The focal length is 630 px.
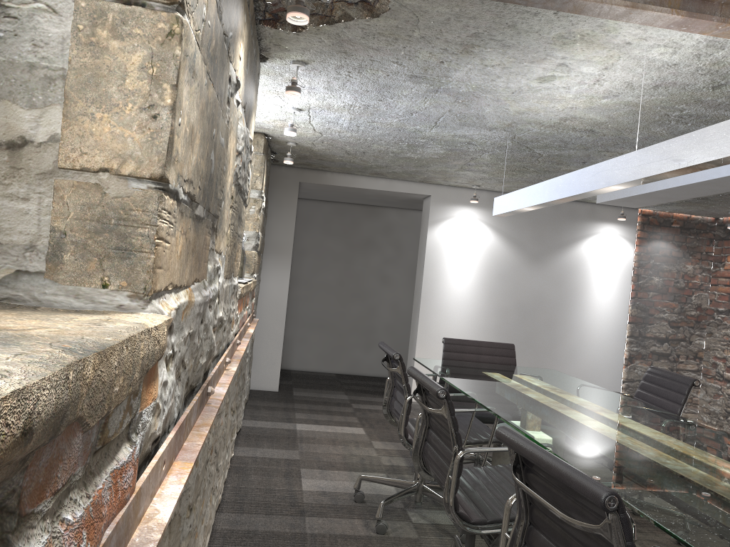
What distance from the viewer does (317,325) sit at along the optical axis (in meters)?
7.43

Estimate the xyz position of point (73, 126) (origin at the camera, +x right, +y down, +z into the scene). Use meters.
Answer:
(-0.45, -0.23, 0.97)

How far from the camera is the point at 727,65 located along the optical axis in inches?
98.8

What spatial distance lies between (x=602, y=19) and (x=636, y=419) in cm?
153

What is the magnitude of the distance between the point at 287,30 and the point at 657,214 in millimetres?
4763

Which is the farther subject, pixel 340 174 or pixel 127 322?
pixel 340 174

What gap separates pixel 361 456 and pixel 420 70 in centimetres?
246

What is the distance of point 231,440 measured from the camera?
3622 mm

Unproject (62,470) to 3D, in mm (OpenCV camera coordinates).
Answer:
(-278, 181, 581)

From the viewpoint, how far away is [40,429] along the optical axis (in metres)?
0.48

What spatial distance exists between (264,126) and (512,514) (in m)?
3.20

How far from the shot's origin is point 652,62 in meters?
2.56

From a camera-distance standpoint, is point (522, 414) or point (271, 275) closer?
point (522, 414)

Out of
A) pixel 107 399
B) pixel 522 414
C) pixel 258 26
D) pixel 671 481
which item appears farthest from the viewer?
pixel 258 26

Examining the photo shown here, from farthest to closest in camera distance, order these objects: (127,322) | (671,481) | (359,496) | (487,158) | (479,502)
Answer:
(487,158)
(359,496)
(479,502)
(671,481)
(127,322)

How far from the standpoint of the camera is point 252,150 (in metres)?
2.82

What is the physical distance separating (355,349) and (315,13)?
540 centimetres

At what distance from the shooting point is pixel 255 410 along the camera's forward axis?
514 cm

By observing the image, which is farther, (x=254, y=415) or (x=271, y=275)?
(x=271, y=275)

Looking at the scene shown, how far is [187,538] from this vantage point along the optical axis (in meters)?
1.79

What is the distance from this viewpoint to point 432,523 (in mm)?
3098

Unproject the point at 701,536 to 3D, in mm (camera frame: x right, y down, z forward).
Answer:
(686, 538, 1290)

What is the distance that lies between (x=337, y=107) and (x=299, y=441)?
224 centimetres
